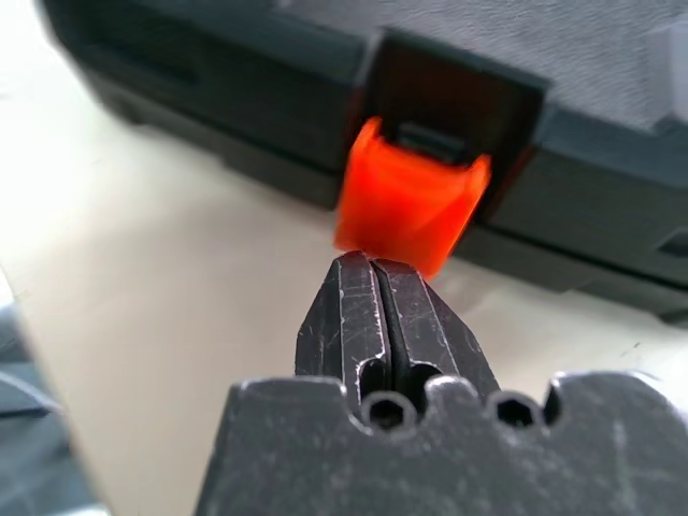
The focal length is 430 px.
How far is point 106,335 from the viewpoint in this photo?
11.5cm

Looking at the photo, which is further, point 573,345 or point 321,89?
point 573,345

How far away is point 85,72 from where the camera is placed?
119mm

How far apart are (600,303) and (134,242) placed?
14.3 centimetres

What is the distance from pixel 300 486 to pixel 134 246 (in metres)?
0.103

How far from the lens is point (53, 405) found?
4.26 inches

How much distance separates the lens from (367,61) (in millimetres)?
84

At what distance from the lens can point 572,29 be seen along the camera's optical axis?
104mm

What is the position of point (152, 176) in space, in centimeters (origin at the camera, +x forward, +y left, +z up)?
(13.5, 5.9, 2.4)

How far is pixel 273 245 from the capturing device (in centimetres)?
12.6

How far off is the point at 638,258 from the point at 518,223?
2.9 centimetres

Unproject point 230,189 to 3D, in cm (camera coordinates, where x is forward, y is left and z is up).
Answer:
(13.4, 3.4, 2.0)

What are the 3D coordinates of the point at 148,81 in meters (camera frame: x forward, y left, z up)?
(0.108, 0.048, 0.044)

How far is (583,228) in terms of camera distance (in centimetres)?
9.4

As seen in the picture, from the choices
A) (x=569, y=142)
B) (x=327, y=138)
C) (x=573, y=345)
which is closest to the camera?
(x=569, y=142)

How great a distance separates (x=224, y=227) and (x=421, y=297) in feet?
0.241

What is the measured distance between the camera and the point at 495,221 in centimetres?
10.0

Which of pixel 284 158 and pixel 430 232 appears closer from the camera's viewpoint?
pixel 430 232

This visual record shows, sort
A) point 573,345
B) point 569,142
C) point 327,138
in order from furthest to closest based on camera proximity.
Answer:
1. point 573,345
2. point 327,138
3. point 569,142

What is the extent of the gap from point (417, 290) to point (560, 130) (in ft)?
0.132

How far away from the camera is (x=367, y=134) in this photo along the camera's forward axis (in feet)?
0.293

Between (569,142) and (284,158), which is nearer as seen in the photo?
(569,142)

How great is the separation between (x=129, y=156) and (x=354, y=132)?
82mm
